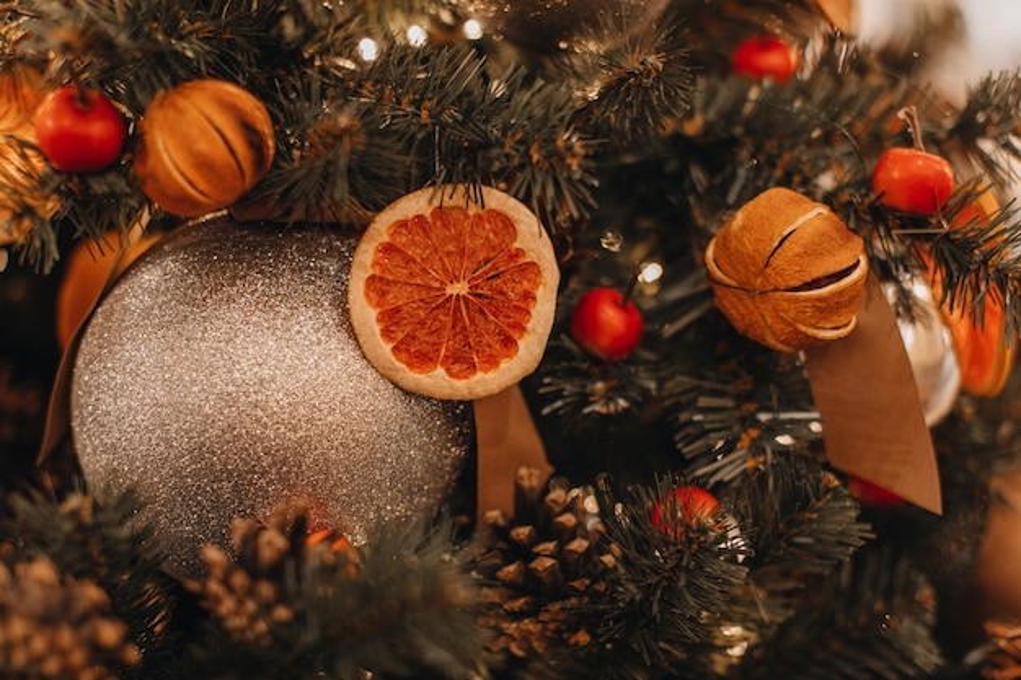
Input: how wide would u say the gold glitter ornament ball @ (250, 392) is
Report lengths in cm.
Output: 14.5cm
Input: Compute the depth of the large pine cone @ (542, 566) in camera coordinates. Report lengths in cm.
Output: 49.5cm
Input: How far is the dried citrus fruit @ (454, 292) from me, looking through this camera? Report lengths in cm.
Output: 49.0cm
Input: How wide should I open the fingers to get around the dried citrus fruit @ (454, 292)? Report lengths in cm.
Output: 7.7cm
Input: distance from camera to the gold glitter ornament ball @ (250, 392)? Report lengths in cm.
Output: 47.5cm
